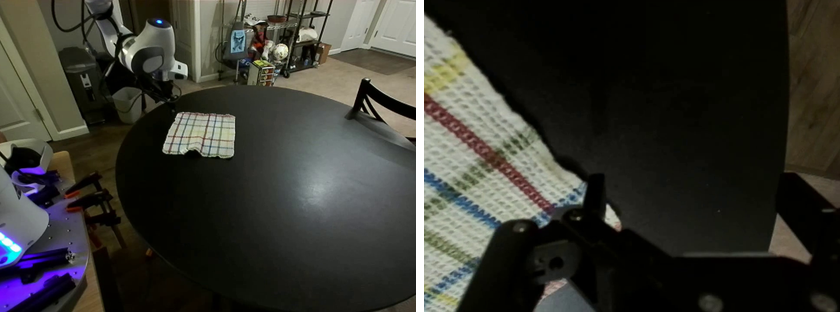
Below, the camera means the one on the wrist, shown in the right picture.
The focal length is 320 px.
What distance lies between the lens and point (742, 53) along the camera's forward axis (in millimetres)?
169

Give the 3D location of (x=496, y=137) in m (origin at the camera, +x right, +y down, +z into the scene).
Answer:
(-0.065, -0.009, 0.154)

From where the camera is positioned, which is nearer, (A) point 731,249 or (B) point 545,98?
(B) point 545,98

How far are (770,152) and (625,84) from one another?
0.112 meters

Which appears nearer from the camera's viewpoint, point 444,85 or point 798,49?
point 444,85

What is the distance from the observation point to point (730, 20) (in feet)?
0.521

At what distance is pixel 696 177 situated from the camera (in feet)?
0.664

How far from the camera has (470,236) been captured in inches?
6.93

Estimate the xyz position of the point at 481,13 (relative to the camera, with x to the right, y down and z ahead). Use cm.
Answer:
(-6.1, -5.8, 12.9)

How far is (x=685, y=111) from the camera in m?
0.177

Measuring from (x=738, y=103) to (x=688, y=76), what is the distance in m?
0.038

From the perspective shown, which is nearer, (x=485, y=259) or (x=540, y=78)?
(x=485, y=259)

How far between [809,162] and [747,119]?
4.213 ft

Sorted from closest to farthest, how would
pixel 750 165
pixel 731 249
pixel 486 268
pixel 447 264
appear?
pixel 486 268, pixel 447 264, pixel 750 165, pixel 731 249

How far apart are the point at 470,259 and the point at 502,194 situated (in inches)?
1.90

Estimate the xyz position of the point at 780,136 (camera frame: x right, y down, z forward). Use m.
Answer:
(0.097, -0.013, 0.206)

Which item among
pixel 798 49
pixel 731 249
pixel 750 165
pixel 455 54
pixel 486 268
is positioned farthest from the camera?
pixel 798 49

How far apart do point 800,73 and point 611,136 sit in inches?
43.49

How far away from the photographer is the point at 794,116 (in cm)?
115.7

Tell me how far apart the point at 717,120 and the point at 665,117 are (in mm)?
34

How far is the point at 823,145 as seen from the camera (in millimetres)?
1267

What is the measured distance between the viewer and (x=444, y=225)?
0.168m

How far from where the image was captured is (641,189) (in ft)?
0.640
